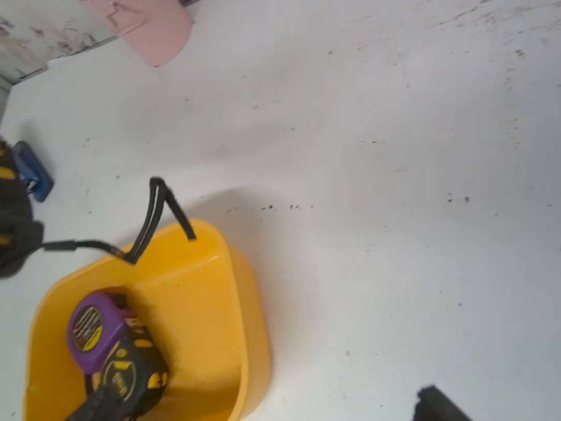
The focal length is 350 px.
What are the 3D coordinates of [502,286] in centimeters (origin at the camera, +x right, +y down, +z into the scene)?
(15.5, 5.0, 25.4)

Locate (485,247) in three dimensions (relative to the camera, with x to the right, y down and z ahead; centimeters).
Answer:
(15.0, 2.5, 26.6)

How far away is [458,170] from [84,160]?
0.48 m

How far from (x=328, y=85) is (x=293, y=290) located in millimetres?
198

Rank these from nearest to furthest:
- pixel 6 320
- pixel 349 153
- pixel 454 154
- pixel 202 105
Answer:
pixel 454 154 < pixel 349 153 < pixel 202 105 < pixel 6 320

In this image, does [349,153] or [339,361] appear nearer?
[339,361]

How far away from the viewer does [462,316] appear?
0.848ft

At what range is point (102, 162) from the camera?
480 millimetres

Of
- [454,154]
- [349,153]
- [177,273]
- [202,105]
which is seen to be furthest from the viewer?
[202,105]

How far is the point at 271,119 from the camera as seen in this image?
14.97 inches

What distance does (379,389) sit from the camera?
0.26 meters

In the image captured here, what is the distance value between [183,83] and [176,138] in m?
0.08

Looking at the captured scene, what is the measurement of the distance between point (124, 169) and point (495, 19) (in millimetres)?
434

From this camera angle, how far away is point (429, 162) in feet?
0.98

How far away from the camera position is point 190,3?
537mm

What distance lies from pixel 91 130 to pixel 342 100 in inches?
15.19

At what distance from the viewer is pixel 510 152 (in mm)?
278

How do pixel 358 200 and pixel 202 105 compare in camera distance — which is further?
pixel 202 105

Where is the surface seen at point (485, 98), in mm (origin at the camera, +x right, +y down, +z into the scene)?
(169, -87, 298)

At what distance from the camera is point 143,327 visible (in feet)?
1.14

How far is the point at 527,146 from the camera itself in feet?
0.90

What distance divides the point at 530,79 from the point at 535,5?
6.8 centimetres

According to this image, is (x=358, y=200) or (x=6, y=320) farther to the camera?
(x=6, y=320)
